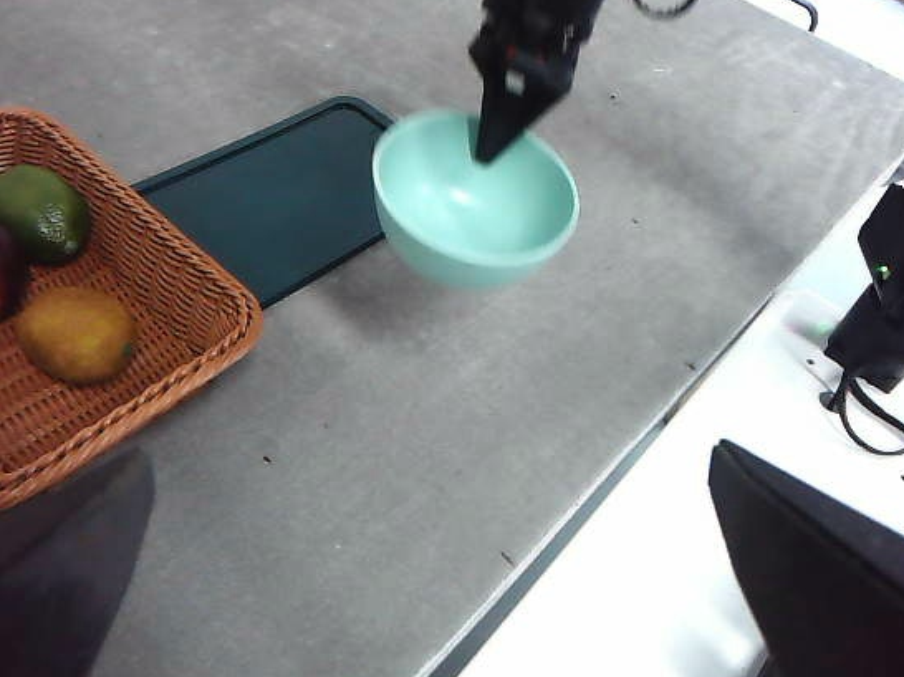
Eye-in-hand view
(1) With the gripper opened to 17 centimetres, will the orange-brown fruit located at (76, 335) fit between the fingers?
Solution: Yes
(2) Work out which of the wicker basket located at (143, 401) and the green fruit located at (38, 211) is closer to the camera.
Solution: The wicker basket
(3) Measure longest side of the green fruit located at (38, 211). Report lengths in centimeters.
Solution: 7.3 centimetres
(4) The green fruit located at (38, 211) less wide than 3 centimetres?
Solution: No
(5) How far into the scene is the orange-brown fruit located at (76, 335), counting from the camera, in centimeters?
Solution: 44.4 centimetres
